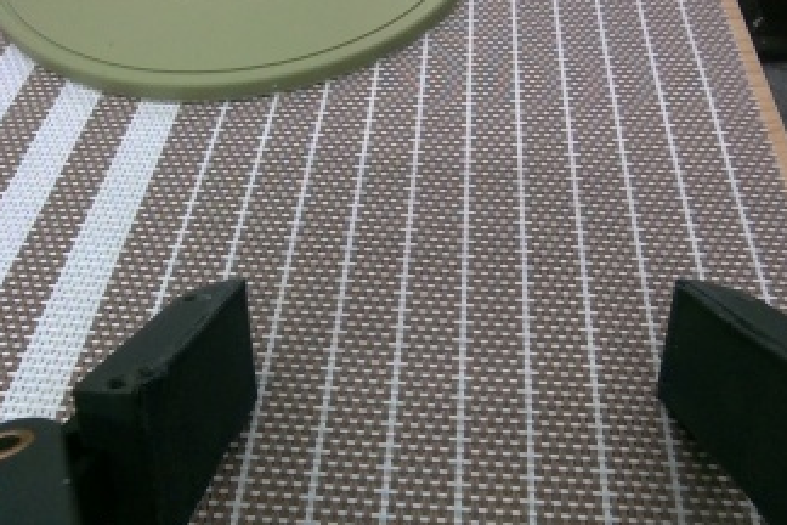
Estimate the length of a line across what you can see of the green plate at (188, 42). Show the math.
Real size ~ 10.9 cm
Opposite edges: (15, 42), (406, 42)
Size in pixels = 406 - 15 = 391 px
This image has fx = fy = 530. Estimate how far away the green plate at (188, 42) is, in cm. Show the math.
Depth = focal length * real size / size in pixels = 530 * 10.9 / 391 = 14.8 cm
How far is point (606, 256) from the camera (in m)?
0.117
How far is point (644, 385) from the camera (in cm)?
10.3
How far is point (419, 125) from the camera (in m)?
0.136
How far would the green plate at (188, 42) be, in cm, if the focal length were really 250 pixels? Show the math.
Depth = focal length * real size / size in pixels = 250 * 10.9 / 391 = 7.0 cm
